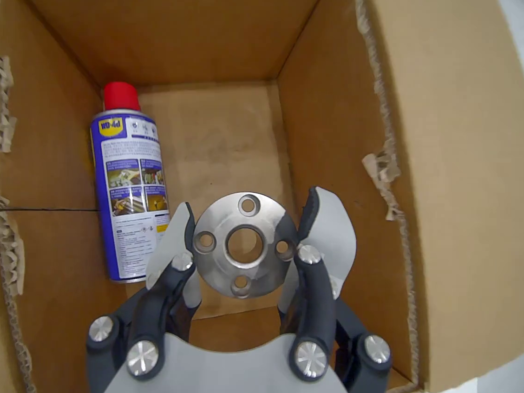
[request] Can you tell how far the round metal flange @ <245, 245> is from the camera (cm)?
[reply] That's 27.0 cm.
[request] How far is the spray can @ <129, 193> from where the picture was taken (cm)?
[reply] The depth is 19.6 cm.
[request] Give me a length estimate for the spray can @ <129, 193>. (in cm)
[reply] I make the spray can @ <129, 193> about 19.1 cm.
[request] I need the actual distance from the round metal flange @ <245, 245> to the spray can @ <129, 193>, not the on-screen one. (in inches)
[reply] They're about 5.5 in apart.
